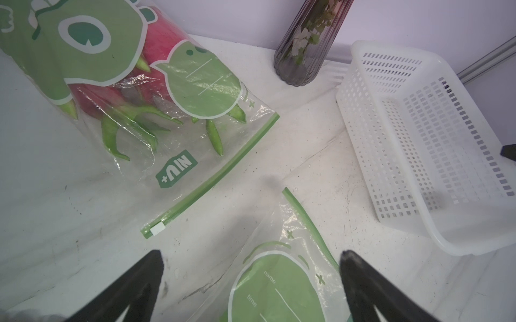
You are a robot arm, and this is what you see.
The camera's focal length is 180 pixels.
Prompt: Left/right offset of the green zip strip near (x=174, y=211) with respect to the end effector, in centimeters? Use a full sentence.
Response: Compared with the fingertips, the green zip strip near (x=174, y=211) sits off to the side by 9.6 cm left.

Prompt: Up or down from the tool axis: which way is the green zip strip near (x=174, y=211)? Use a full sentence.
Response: To aim directly at the green zip strip near (x=174, y=211), the end effector must shift, in its own frame, down.

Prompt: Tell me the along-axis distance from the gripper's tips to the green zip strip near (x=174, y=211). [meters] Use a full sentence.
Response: The approach depth from the fingertips to the green zip strip near (x=174, y=211) is about 0.106 m.

